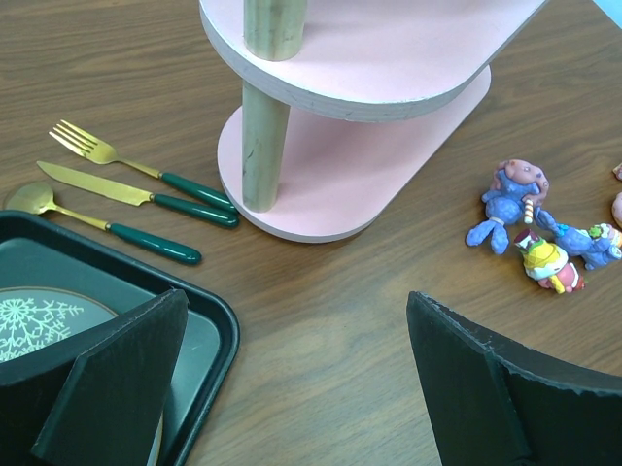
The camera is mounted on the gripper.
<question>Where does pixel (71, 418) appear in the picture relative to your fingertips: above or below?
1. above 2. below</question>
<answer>2. below</answer>
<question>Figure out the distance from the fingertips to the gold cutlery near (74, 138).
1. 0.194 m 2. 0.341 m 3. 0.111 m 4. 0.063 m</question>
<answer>2. 0.341 m</answer>
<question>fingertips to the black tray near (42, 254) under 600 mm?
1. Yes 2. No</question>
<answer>1. Yes</answer>
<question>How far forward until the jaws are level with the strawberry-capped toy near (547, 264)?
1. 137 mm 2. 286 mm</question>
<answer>1. 137 mm</answer>
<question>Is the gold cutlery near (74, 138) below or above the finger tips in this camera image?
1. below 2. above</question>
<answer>2. above</answer>
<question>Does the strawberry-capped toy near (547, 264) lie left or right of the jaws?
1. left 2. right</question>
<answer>2. right</answer>
